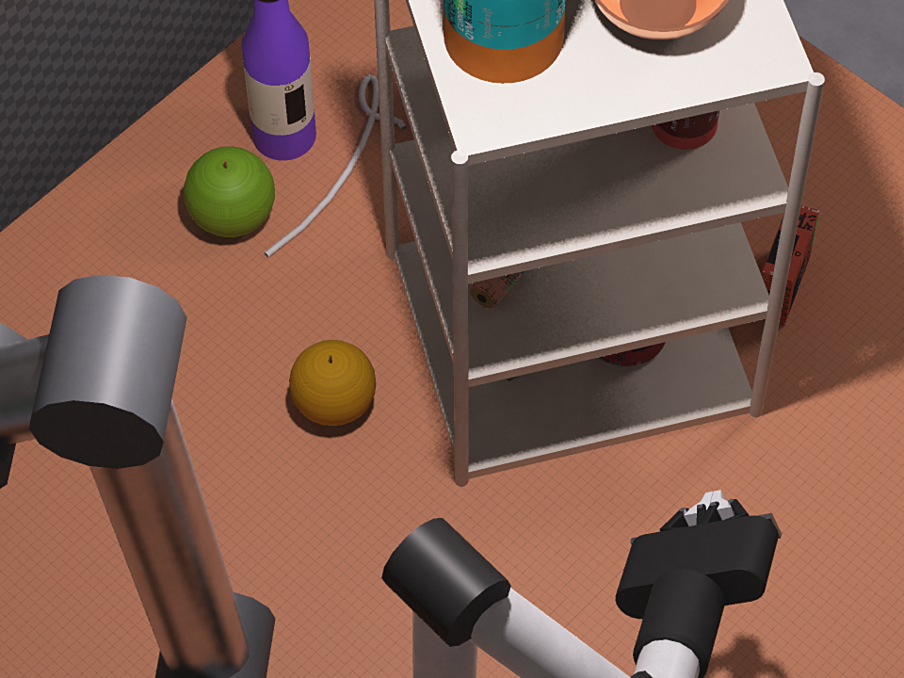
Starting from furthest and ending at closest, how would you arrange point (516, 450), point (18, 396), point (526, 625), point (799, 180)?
point (516, 450)
point (799, 180)
point (526, 625)
point (18, 396)

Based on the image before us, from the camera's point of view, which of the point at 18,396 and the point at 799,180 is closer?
the point at 18,396

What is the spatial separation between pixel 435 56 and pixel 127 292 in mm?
403

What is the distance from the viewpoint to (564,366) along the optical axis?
7.682ft

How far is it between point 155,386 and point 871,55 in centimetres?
210.4

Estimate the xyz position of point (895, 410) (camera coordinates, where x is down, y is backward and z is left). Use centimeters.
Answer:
(6.2, -233.1, -38.9)

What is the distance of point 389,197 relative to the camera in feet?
7.65

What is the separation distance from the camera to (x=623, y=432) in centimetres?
230.6

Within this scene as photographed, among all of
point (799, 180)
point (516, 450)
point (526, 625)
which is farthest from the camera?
point (516, 450)

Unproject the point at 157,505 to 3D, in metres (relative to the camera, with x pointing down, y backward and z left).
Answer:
(0.108, -1.727, 0.191)

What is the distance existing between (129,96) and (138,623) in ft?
2.27

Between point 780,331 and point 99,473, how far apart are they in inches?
33.63

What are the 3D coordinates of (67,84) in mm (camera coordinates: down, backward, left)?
(-250, -2615, 378)

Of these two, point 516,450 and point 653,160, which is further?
point 516,450

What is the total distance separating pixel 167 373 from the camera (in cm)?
162.6

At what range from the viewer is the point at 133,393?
159.6 centimetres

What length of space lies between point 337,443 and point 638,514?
269 mm

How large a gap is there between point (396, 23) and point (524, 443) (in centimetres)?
48.5

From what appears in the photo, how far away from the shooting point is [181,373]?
2355 mm

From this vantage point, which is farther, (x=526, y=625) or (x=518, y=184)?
(x=518, y=184)

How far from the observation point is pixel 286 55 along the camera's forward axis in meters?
2.35

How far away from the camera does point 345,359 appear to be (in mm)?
2282

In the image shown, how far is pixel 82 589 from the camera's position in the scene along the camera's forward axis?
7.362 feet
